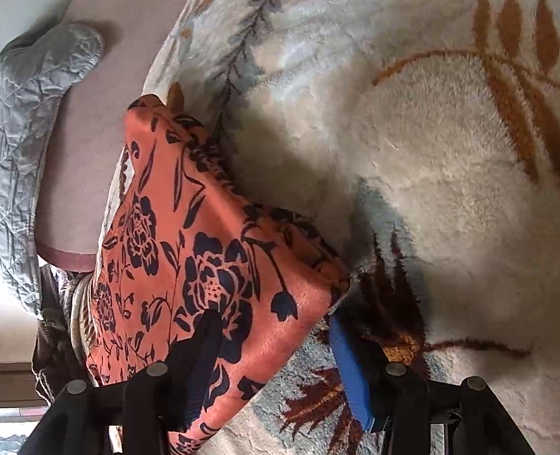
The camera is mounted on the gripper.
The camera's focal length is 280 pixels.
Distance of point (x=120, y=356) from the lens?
28.1 cm
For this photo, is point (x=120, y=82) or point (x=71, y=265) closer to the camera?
Point (x=120, y=82)
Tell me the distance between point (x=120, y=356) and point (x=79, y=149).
36.5 cm
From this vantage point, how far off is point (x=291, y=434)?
13.1 cm
